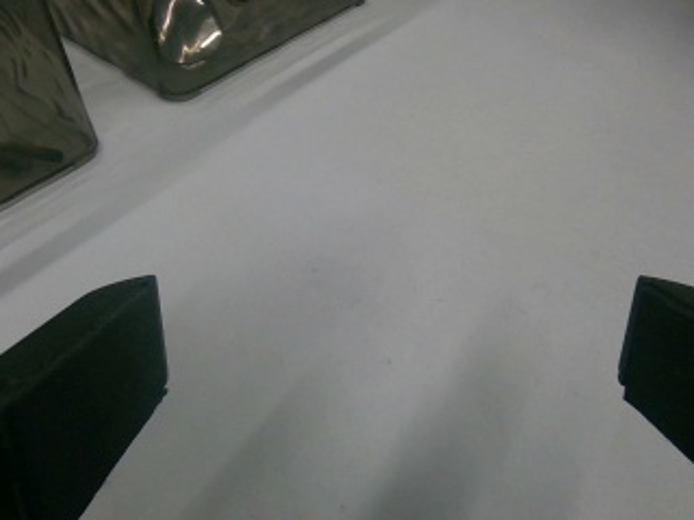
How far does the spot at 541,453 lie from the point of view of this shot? ~13.1cm.
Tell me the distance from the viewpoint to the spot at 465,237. ~17.7cm.
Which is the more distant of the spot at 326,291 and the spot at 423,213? The spot at 423,213.
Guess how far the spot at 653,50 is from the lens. ~28.8cm.
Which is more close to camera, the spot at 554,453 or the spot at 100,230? The spot at 554,453.
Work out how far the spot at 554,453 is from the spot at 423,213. ~9.3cm.
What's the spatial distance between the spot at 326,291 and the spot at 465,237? ~5.9cm.
